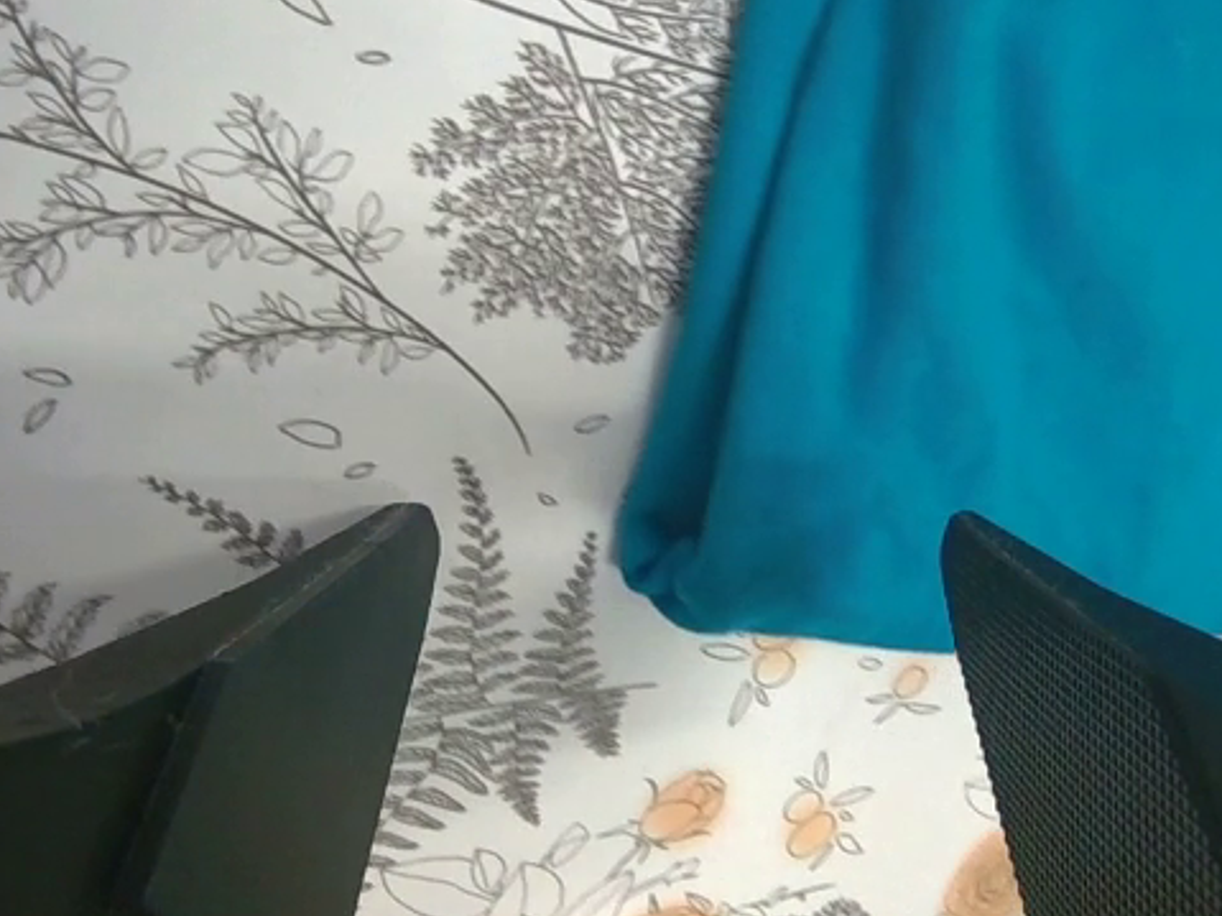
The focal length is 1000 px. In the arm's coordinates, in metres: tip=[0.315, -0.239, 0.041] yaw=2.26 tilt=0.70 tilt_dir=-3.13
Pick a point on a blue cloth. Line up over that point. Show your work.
Blue cloth: at (1126, 123)
Going straight down, the gripper lands at: (612, 473)
Error right in the image ≈ 0.084 m
Error up in the image ≈ 0.056 m
Image right, in the arm's axes = (cos(yaw), sin(yaw)) = (cos(2.26), sin(2.26)) = (-0.636, 0.772)
Image up, in the arm's axes = (-sin(yaw), cos(yaw)) = (-0.772, -0.636)
Move = error right · image right + error up · image up = 0.084 · (-0.636, 0.772) + 0.056 · (-0.772, -0.636) = (-0.097, 0.029) m
Target = tip + move = (0.315, -0.239) + (-0.097, 0.029) = (0.218, -0.210) m
Distance to move = √((-0.097)² + 0.029²) = 0.101 m
Already lined up (within 0.02 m)? 0.101 ≥ 0.02, so no
